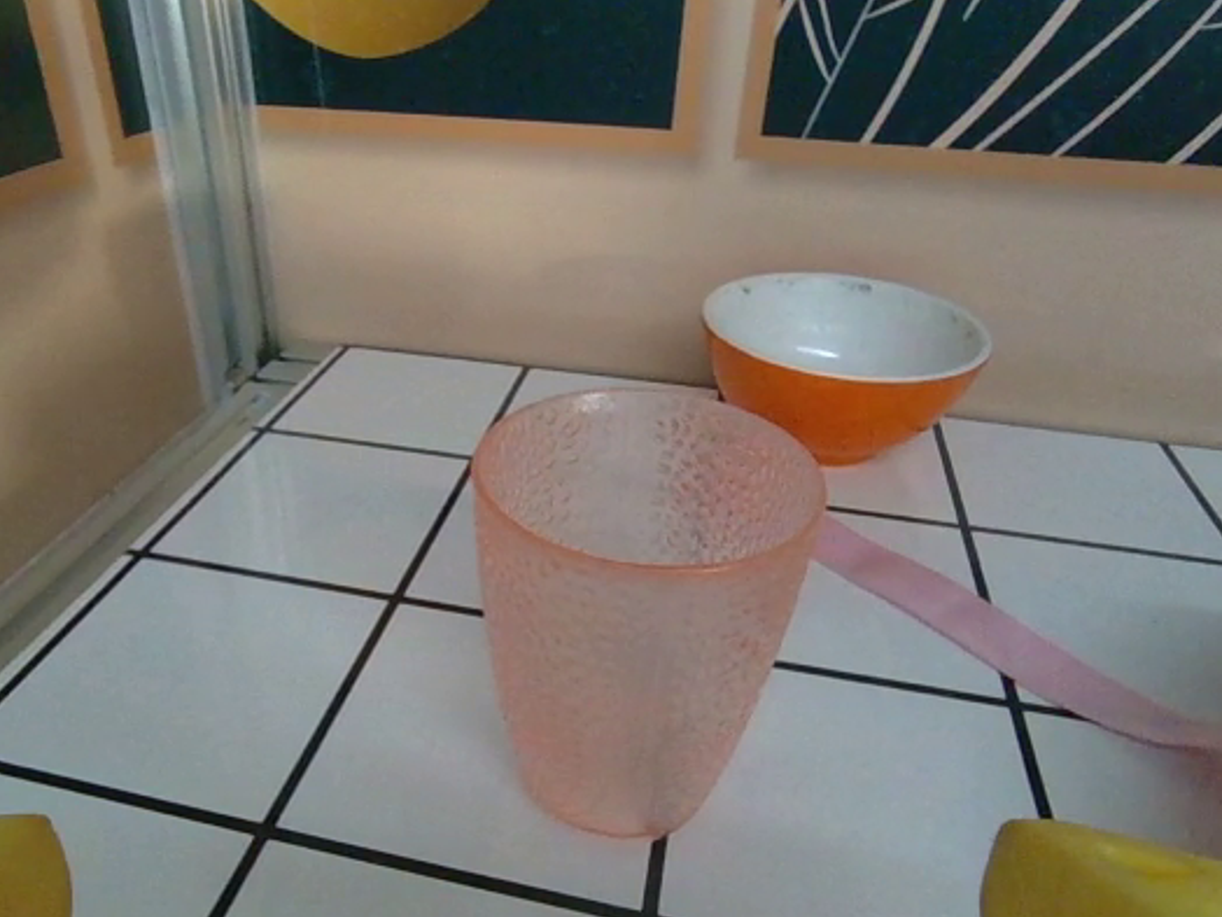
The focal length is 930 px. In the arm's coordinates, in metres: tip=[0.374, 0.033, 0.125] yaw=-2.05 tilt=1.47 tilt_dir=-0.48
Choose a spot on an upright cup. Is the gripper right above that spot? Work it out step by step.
Upright cup: at (642, 607)
Going straight down, the gripper lands: below the picture
Gap right in the picture ≈ 0.024 m
Gap up in the picture ≈ 0.081 m
Picture right, in the arm's axes = (cos(yaw), sin(yaw)) = (cos(-2.05), sin(-2.05)) = (-0.461, -0.887)
Picture up, in the arm's axes = (-sin(yaw), cos(yaw)) = (0.887, -0.461)
Move = gap right * picture right + gap up * picture up = 0.024 * (-0.461, -0.887) + 0.081 * (0.887, -0.461) = (0.061, -0.059) m
New position = tip + move = (0.374, 0.033) + (0.061, -0.059) = (0.435, -0.026) m
Length of the move = sqrt(0.061^2 + (-0.059)^2) = 0.085 m
Lined up (within 0.02 m)? 0.085 >= 0.02, so no
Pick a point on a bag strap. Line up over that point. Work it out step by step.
Bag strap: at (1001, 645)
Going straight down, the gripper lands: below the picture
Gap right in the picture ≈ 0.163 m
Gap up in the picture ≈ 0.176 m
Picture right, in the arm's axes = (cos(yaw), sin(yaw)) = (cos(-2.05), sin(-2.05)) = (-0.461, -0.887)
Picture up, in the arm's axes = (-sin(yaw), cos(yaw)) = (0.887, -0.461)
Move = gap right * picture right + gap up * picture up = 0.163 * (-0.461, -0.887) + 0.176 * (0.887, -0.461) = (0.081, -0.226) m
New position = tip + move = (0.374, 0.033) + (0.081, -0.226) = (0.455, -0.193) m
Length of the move = sqrt(0.081^2 + (-0.226)^2) = 0.240 m
Already lined up (within 0.02 m)? 0.240 >= 0.02, so no
